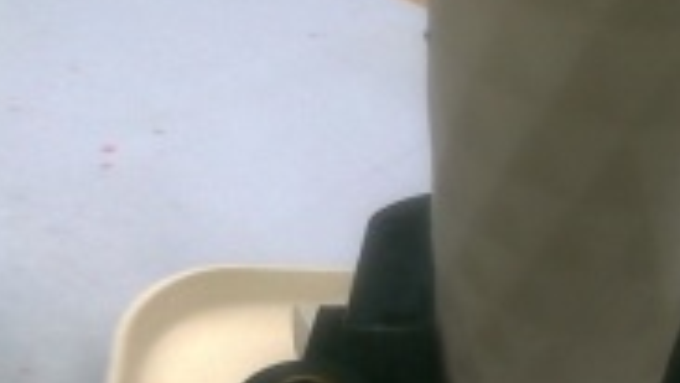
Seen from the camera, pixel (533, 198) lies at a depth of 0.060 m.
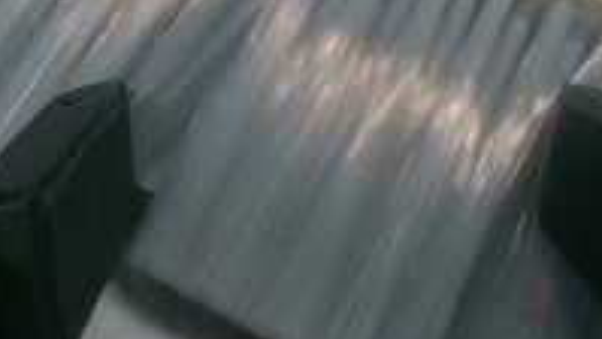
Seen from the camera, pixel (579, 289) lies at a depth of 0.086 m.
